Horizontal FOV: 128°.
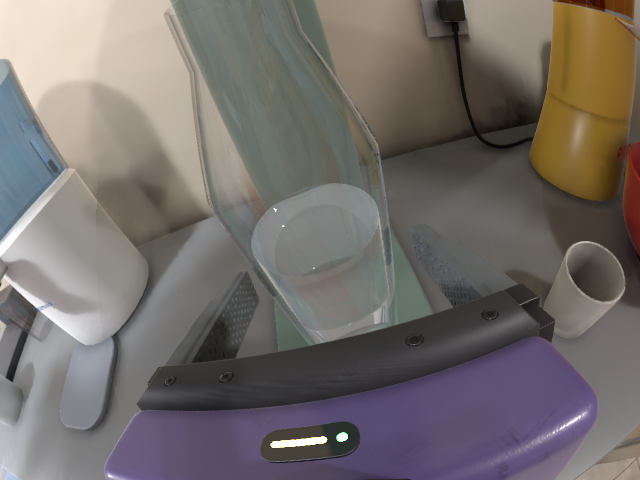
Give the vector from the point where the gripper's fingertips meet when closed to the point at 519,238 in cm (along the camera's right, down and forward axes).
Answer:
(19.4, -1.8, 5.5)

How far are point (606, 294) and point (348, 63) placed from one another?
0.37 meters

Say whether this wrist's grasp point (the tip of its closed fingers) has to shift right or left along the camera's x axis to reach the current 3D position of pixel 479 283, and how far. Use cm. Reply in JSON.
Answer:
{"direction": "right", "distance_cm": 5.1}

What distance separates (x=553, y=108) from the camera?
9.00 inches

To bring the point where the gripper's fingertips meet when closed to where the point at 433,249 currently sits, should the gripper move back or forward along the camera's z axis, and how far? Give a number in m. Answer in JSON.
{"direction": "back", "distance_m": 0.049}

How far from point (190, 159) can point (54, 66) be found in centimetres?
26.6

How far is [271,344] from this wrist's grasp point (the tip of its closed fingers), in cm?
10.7

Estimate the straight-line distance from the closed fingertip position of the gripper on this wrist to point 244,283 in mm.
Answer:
58

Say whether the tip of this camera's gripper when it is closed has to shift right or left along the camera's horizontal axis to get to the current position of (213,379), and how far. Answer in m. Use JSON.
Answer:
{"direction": "left", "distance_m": 0.037}

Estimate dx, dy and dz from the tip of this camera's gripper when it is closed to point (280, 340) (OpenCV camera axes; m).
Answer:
(-0.041, 0.067, 0.043)

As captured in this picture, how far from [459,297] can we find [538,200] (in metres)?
0.26

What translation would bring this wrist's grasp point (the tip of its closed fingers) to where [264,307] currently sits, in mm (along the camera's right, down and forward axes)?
(-62, 49, 87)

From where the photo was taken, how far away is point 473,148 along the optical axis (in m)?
0.36

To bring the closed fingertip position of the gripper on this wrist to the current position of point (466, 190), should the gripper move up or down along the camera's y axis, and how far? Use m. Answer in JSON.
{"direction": "up", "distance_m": 0.076}

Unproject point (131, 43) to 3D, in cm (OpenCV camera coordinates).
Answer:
(-23.3, -24.3, 23.9)

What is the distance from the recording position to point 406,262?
249 millimetres

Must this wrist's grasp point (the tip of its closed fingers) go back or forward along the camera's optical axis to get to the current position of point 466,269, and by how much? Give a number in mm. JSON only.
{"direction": "back", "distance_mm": 80}

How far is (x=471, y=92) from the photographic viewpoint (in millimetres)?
354

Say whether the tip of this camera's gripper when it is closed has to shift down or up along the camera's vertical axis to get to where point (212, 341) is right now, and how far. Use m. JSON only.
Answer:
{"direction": "down", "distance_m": 0.029}

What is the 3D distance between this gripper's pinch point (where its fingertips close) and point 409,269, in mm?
92
